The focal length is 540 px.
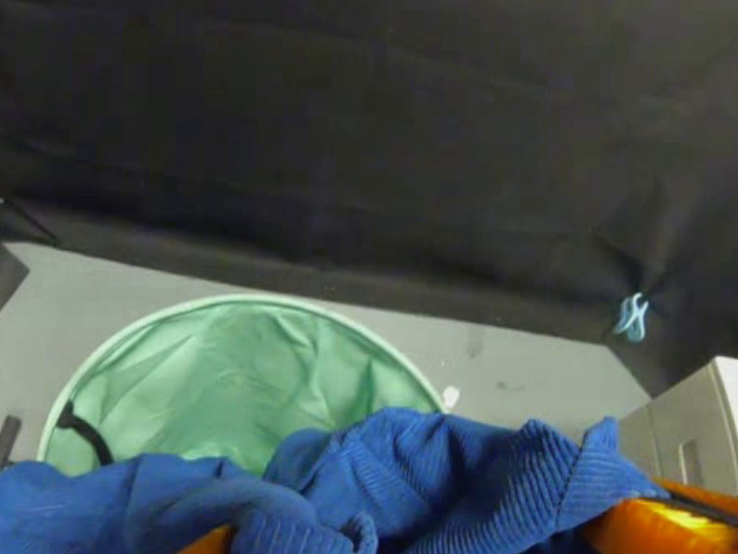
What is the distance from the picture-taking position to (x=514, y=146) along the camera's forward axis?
810 mm

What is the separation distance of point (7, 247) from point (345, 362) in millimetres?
782

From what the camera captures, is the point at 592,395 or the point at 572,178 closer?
the point at 572,178

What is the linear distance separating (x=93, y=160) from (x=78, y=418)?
0.582 m

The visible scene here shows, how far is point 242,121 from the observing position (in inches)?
28.88

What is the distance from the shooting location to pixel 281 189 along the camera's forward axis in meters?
0.856

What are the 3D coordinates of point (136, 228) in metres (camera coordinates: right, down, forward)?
(-0.425, -0.107, 0.908)

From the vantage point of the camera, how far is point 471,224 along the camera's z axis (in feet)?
3.147

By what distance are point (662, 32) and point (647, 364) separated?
92.9 cm

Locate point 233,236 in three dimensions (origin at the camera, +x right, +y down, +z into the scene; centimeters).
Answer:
(-24.7, -8.6, 94.6)

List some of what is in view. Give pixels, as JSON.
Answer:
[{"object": "blue knit garment", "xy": [355, 505]}]

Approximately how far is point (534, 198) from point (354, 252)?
1.181 feet

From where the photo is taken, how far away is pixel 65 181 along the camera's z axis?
30.94 inches

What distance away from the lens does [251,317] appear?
504 mm

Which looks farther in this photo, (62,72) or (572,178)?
(572,178)

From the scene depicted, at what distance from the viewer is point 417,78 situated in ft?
2.285

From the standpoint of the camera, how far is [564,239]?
101.3 centimetres

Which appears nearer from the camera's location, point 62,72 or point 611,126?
point 62,72
